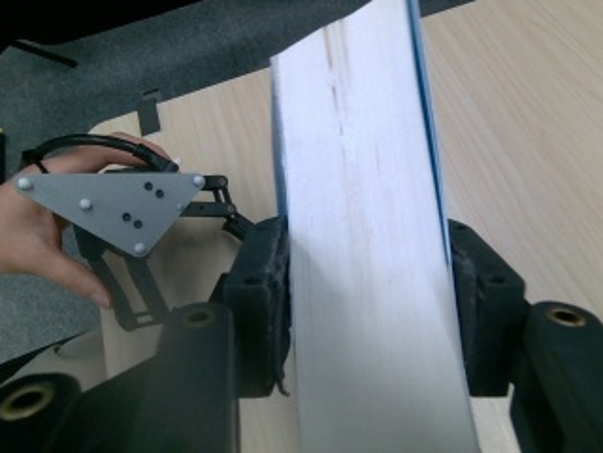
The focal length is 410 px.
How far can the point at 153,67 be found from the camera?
143.0 cm

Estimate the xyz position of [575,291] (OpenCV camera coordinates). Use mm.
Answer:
(210, 50, 302)

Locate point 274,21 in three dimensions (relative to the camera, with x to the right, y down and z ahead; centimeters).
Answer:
(-9.4, -72.0, 144.1)

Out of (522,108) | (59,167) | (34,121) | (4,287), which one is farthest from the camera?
(34,121)

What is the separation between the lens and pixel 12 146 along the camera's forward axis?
136.6cm

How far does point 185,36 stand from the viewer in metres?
1.469

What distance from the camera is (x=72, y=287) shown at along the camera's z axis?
10.80 inches

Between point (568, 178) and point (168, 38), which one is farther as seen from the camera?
point (168, 38)

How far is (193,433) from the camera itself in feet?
0.152

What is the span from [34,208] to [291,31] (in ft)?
4.355

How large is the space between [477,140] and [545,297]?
149 millimetres

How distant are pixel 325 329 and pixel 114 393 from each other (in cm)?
4.1

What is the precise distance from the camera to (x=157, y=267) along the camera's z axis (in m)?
0.364

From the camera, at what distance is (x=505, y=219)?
1.096 feet

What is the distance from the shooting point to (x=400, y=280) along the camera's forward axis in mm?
84

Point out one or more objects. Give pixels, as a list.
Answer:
- book (364, 234)

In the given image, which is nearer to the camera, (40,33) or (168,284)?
(168,284)
